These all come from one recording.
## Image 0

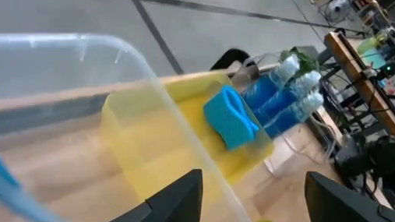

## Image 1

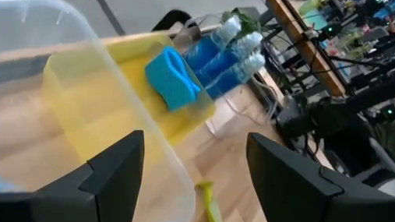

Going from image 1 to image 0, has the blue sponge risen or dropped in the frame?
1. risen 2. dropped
2
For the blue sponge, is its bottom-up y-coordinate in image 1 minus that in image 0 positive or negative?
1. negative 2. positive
2
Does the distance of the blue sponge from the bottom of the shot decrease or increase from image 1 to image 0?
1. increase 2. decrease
2
